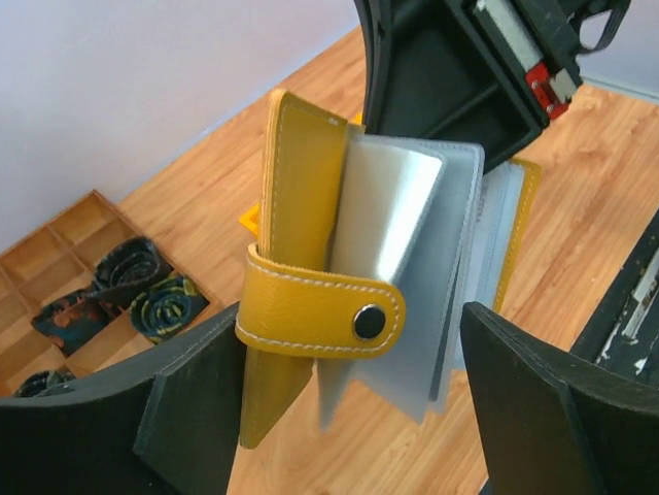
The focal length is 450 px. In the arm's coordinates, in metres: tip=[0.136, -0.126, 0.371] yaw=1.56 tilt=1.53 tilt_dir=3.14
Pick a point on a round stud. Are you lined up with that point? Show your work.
Round stud: at (371, 319)
Spot straight below the gripper: (418, 494)
Error right in the picture ≈ 0.010 m (measured parallel to the ground, though from here the point appears left of the landing spot)
Error up in the picture ≈ -0.023 m (measured parallel to the ground, though from here the point appears above the landing spot)
Picture right, in the arm's axes = (cos(yaw), sin(yaw)) = (cos(1.56), sin(1.56)) = (0.011, 1.000)
Picture up, in the arm's axes = (-sin(yaw), cos(yaw)) = (-1.000, 0.011)
Move = error right × picture right + error up × picture up = 0.010 × (0.011, 1.000) + (-0.023) × (-1.000, 0.011) = (0.023, 0.010) m
New position = tip + move = (0.136, -0.126) + (0.023, 0.010) = (0.159, -0.116) m
Length of the move = √(0.023² + 0.010²) = 0.025 m
Lined up (within 0.02 m)? 0.025 ≥ 0.02, so no
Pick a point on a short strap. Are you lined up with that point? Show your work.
Short strap: at (313, 314)
Spot straight below the gripper: (418, 494)
Error right in the picture ≈ -0.003 m
Error up in the picture ≈ -0.024 m (measured parallel to the ground, though from here the point appears above the landing spot)
Picture right, in the arm's axes = (cos(yaw), sin(yaw)) = (cos(1.56), sin(1.56)) = (0.011, 1.000)
Picture up, in the arm's axes = (-sin(yaw), cos(yaw)) = (-1.000, 0.011)
Move = error right × picture right + error up × picture up = -0.003 × (0.011, 1.000) + (-0.024) × (-1.000, 0.011) = (0.024, -0.003) m
New position = tip + move = (0.136, -0.126) + (0.024, -0.003) = (0.160, -0.129) m
Length of the move = √(0.024² + (-0.003)²) = 0.024 m
Lined up (within 0.02 m)? 0.024 ≥ 0.02, so no
